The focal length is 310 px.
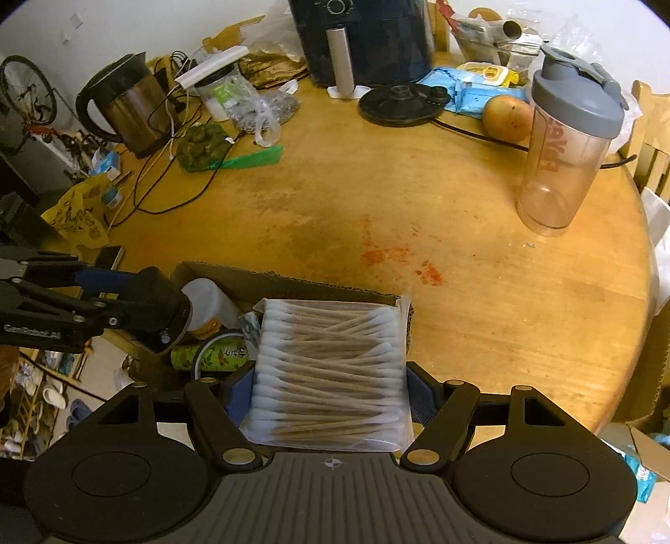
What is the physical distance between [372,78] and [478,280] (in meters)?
0.449

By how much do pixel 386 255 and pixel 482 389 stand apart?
0.561 ft

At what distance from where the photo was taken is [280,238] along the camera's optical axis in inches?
15.08

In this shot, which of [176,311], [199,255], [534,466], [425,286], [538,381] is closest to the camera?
[534,466]

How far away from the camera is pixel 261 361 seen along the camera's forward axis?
0.427ft

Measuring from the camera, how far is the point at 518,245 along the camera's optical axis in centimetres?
30.1

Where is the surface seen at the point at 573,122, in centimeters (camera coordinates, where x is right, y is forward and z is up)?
(19.2, 16.6, 13.5)

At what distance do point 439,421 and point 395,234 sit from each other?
0.961 feet

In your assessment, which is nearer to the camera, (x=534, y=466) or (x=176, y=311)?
(x=534, y=466)

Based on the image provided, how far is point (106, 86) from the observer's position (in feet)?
1.498

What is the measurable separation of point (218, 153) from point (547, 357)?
563mm

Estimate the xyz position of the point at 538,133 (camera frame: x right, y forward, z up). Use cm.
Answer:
(19.3, 21.8, 14.9)

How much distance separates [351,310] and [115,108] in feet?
2.524

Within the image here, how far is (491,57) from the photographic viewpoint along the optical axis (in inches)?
15.94

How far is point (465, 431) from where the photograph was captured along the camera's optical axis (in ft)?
0.223

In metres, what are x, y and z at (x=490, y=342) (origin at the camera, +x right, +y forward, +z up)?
(0.147, 0.264, -0.046)

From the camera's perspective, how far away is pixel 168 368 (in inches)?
11.31

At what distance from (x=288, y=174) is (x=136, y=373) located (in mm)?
339

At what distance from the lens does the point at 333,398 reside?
12.0 cm

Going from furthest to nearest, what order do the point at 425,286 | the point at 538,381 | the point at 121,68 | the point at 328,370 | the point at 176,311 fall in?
the point at 121,68 → the point at 425,286 → the point at 538,381 → the point at 176,311 → the point at 328,370

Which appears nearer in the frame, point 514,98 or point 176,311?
point 176,311

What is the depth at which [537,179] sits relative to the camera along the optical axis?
0.254 meters

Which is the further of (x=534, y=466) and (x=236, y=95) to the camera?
(x=236, y=95)
